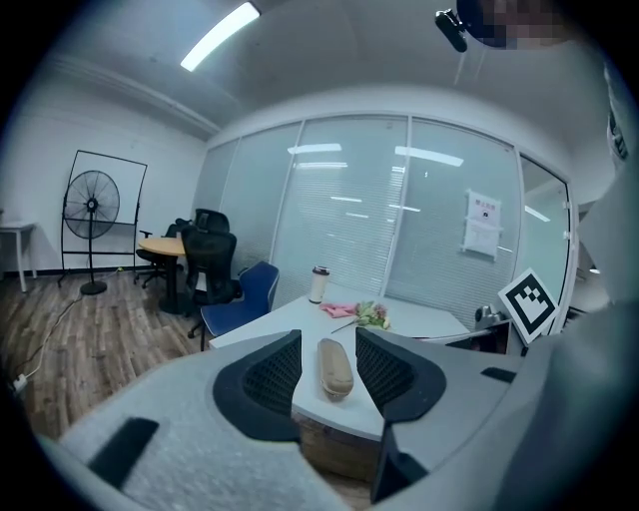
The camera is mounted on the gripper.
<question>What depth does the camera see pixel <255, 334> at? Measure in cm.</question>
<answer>41.3 cm</answer>
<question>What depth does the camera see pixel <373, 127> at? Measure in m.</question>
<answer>1.087 m</answer>
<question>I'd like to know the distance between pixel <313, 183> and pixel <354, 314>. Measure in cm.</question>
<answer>115.8 cm</answer>
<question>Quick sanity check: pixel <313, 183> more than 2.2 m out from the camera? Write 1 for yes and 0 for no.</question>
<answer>0</answer>
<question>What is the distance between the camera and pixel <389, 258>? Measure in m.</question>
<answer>1.073 m</answer>
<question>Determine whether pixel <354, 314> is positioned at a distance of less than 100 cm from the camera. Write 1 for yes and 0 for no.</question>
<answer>1</answer>
